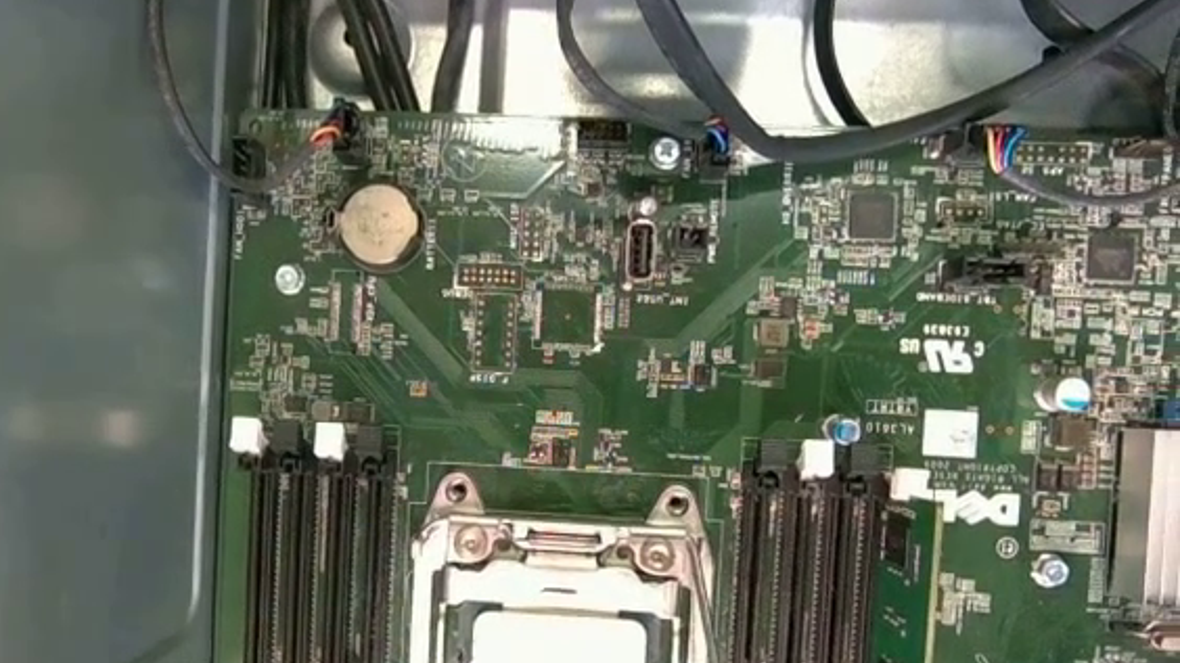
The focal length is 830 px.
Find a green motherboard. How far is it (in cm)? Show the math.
Pixel: (586, 321)
Opposite edges: (221, 493), (1114, 521)
Size in pixels = √((1114 - 221)² + (521 - 493)²) = 893 px
Actual size ≈ 22.7 cm
Distance from the camera = focal length × actual size / size in pixels = 830 × 22.7 / 893 = 21.1 cm
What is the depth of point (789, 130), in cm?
21.6
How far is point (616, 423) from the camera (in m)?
0.212
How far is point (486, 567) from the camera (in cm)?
20.8
